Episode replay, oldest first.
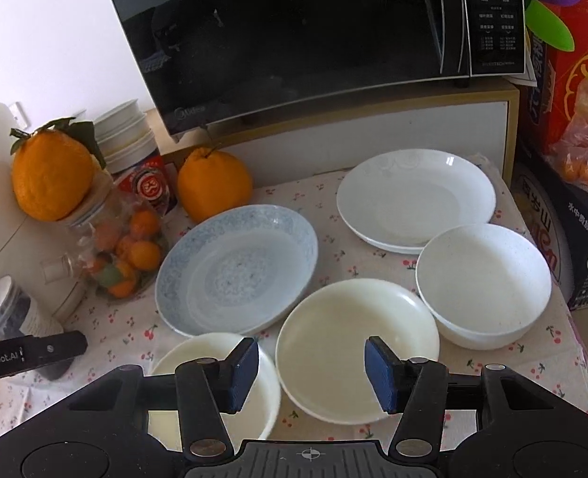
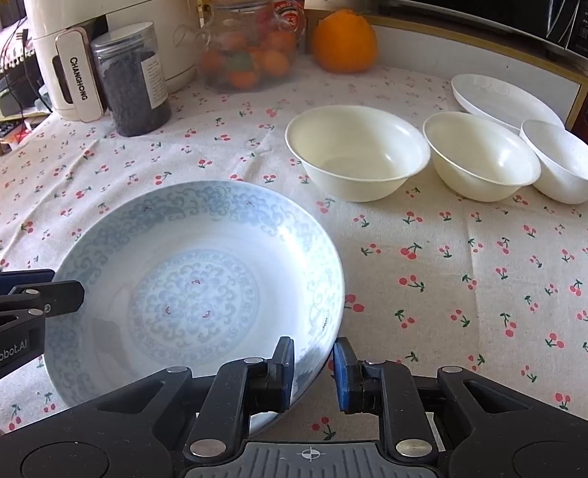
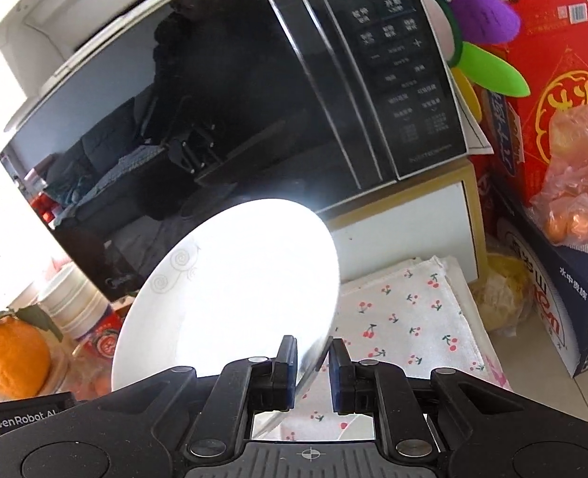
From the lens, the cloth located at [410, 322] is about 12.7 inches away.
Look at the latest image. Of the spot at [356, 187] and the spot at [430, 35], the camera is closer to the spot at [430, 35].
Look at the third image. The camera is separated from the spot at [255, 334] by 6.6 inches.
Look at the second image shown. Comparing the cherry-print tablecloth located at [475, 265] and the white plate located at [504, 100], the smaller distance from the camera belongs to the cherry-print tablecloth.
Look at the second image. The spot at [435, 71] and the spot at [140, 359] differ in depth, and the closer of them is the spot at [140, 359].
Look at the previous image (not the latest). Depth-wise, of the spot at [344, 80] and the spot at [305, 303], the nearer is the spot at [305, 303].
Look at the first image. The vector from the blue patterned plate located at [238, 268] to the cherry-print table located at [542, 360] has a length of 11.7 inches.
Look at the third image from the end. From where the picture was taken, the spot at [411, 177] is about 15.9 inches away.
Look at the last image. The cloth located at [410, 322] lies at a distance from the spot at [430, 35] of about 10.3 inches.
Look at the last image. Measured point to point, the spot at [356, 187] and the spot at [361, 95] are 3.3 inches apart.
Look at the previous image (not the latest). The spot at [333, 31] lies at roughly 16.0 inches from the camera.
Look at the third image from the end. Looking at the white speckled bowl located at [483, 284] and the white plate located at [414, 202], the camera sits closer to the white speckled bowl.
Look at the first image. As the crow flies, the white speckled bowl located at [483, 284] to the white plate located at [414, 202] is 5.2 inches.
